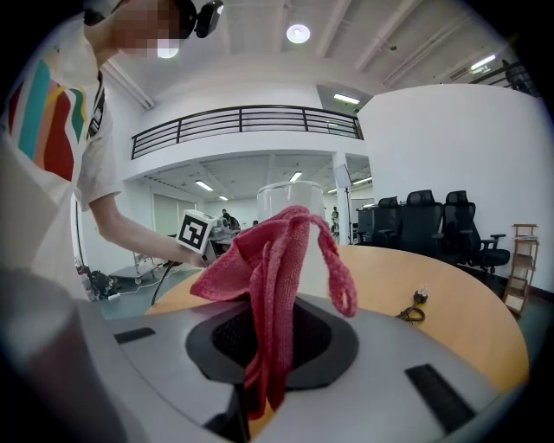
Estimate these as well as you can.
How far is the cloth at (272, 278) located from the point at (382, 223)? Give it in feet.
8.4

How far away does the cloth at (272, 278) sit from the point where this was shot? Give it in feet.
0.3

So which is further, the point at (370, 220) or the point at (312, 130)?
point at (312, 130)

How far from the camera would you say the point at (290, 296) is? Give it in feet.
0.3

